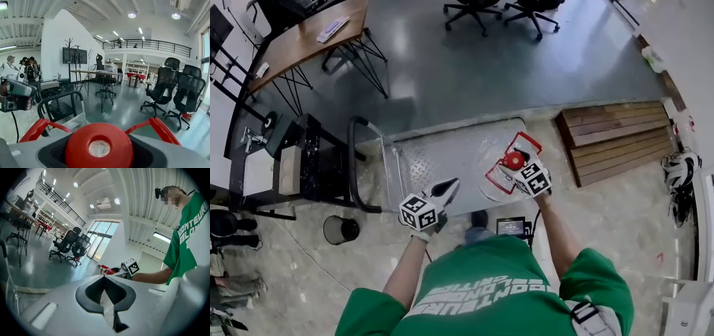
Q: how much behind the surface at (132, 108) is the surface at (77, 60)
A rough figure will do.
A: 1.5 meters
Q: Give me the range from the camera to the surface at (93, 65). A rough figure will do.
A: 4.1 meters
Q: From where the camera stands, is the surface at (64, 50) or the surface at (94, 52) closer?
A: The surface at (64, 50)
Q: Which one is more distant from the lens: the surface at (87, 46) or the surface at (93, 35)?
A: The surface at (93, 35)
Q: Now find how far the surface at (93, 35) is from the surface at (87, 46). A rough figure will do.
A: 4.6 meters
